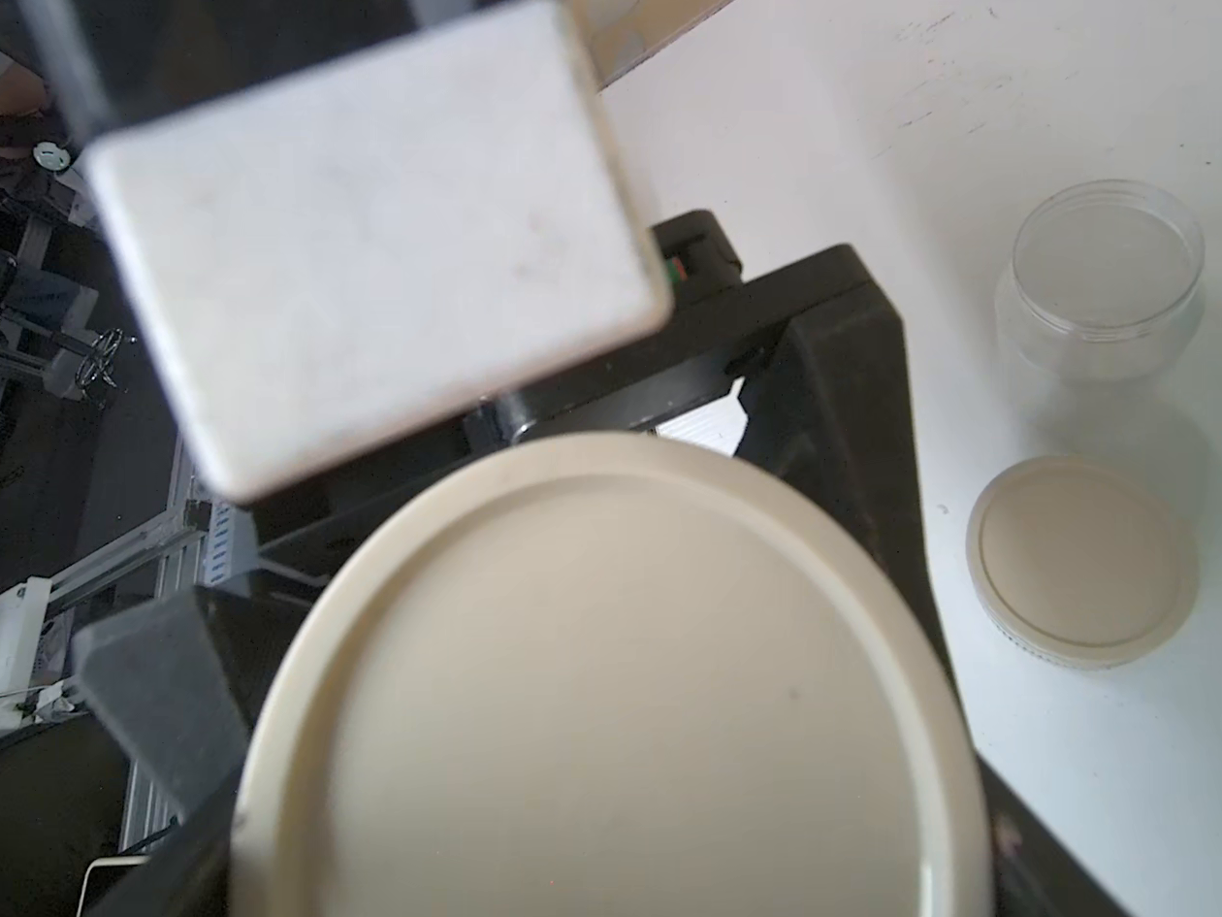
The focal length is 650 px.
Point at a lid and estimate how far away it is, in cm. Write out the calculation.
Pixel: (1081, 549)
Opposite edges: (1023, 644), (1133, 483)
Span in the image = √((1133 − 1023)² + (644 − 483)²) = 195 px
True span ≈ 7.7 cm
Depth = focal length × true span / span in the image = 650 × 7.7 / 195 = 25.7 cm
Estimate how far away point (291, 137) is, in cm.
4.8
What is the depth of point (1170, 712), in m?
0.291
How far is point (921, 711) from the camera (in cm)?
7.7
